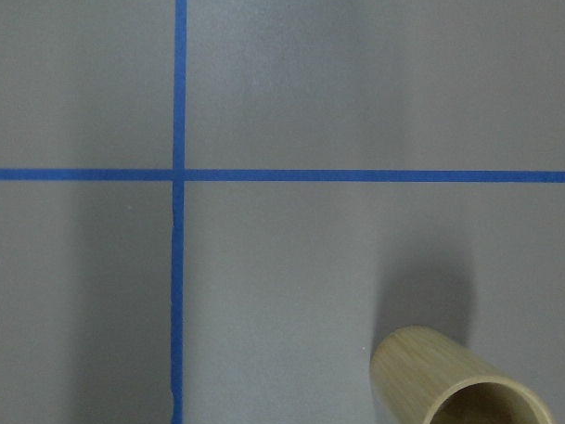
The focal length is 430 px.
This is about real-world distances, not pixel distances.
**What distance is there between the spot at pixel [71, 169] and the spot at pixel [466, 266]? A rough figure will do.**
approximately 35cm

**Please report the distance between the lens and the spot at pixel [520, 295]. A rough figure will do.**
approximately 37cm

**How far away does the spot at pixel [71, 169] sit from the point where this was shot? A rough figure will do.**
approximately 37cm

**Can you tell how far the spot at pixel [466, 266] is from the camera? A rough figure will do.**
approximately 37cm

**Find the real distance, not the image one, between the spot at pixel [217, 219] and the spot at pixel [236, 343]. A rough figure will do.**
approximately 11cm

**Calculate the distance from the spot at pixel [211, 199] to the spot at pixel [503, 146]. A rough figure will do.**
approximately 26cm

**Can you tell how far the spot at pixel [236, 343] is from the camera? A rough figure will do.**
approximately 37cm

